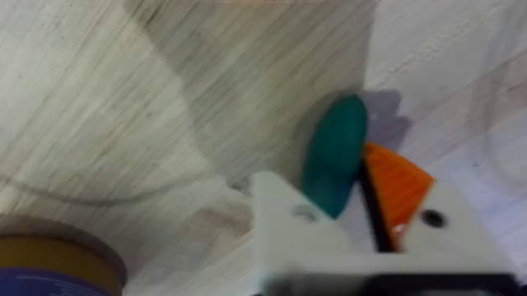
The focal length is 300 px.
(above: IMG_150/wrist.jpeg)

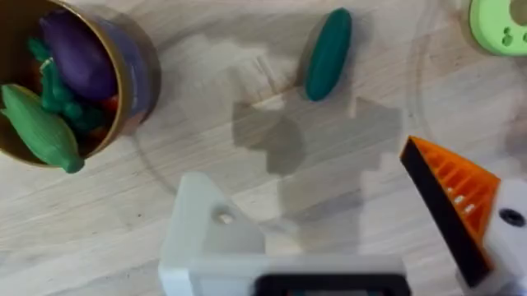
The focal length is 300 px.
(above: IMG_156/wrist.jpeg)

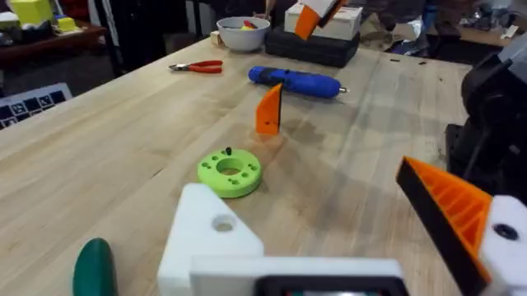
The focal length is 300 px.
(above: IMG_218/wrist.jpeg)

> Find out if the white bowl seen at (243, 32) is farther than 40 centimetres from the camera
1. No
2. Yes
2
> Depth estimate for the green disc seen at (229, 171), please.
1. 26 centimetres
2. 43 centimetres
2
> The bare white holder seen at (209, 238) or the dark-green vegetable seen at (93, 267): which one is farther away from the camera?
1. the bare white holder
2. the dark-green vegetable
2
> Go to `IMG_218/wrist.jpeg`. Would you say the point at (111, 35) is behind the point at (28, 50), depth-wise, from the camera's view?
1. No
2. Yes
2
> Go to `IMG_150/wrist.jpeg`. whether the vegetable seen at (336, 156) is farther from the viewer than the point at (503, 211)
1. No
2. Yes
1
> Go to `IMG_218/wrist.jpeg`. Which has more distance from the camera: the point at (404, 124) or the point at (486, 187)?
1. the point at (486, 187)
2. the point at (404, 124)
2
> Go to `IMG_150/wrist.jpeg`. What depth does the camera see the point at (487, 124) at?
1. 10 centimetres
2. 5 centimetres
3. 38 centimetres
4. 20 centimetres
4
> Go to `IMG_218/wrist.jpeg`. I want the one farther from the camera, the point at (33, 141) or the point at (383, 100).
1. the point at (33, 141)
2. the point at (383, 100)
2
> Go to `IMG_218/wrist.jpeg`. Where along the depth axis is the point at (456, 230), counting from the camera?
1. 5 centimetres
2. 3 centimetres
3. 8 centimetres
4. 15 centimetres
4
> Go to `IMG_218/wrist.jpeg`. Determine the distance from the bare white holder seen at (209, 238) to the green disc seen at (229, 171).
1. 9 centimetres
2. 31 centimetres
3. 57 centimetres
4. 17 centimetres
2
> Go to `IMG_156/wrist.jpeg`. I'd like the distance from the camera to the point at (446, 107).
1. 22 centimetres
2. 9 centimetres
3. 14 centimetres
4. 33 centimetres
4
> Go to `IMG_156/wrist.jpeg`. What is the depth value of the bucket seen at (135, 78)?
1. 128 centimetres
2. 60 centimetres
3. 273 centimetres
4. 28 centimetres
4
